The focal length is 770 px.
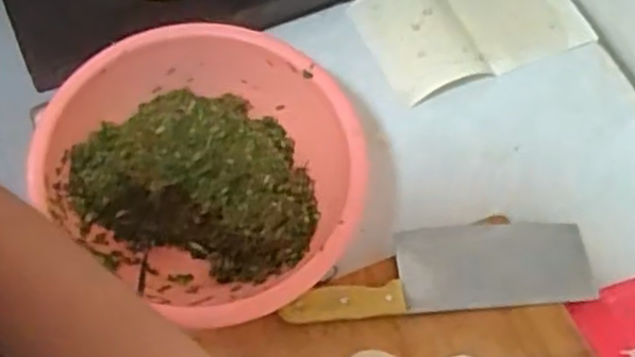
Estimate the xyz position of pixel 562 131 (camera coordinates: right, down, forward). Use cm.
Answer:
(24.6, -4.7, 82.4)

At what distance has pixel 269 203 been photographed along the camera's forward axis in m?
0.71

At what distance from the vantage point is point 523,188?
0.79 metres

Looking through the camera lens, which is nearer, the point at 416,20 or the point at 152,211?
the point at 152,211

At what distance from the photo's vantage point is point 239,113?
767 mm

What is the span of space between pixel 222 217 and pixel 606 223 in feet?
1.23

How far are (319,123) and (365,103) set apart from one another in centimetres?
10.6

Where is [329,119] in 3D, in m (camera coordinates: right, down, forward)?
(0.009, -0.055, 0.731)

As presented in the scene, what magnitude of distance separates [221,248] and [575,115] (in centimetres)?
39.6

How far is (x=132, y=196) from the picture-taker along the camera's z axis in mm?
730

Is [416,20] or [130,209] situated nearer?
[130,209]

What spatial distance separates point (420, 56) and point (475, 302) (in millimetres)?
268

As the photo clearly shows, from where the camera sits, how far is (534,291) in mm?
708

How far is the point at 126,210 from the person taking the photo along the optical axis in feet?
2.39

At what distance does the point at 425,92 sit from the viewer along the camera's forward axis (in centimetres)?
83.1

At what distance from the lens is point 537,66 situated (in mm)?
856

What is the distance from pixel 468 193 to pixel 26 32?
1.615 ft

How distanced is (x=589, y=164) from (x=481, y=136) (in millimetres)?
108

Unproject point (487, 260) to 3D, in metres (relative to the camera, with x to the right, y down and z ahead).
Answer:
(0.151, 0.075, 0.712)

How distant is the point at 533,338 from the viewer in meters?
0.69
